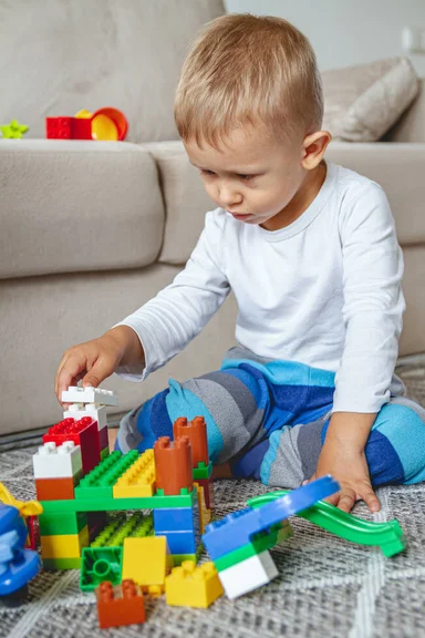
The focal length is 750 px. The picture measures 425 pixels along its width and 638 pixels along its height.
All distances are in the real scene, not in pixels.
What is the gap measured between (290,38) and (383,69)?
3.13 feet

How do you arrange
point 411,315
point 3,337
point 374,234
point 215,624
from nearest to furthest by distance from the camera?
point 215,624 → point 374,234 → point 3,337 → point 411,315

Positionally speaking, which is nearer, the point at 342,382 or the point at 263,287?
the point at 342,382

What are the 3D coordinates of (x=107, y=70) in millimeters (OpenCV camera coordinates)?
(-229, -543, 1640)

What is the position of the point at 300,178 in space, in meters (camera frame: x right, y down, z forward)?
(0.10, -0.16, 0.86)

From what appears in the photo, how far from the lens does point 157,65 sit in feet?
5.59

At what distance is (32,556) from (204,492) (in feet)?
0.62

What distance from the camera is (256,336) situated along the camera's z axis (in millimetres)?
985

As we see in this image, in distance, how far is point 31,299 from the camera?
1083 millimetres

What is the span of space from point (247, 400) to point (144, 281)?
0.37 meters

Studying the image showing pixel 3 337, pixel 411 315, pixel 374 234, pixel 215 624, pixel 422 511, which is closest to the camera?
pixel 215 624

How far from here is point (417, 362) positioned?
58.9 inches

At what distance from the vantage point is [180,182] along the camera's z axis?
1.18 metres

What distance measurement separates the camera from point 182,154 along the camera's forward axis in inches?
47.4

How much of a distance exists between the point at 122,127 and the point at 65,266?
0.46 meters

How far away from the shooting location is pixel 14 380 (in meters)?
1.07

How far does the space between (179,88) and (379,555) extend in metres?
0.51

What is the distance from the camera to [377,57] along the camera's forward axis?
8.86ft

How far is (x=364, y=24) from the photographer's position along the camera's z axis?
2.64m

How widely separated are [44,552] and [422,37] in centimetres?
272

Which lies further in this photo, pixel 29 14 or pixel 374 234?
pixel 29 14

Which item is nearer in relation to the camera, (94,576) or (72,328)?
(94,576)

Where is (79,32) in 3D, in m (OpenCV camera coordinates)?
(-0.29, -0.62, 1.62)
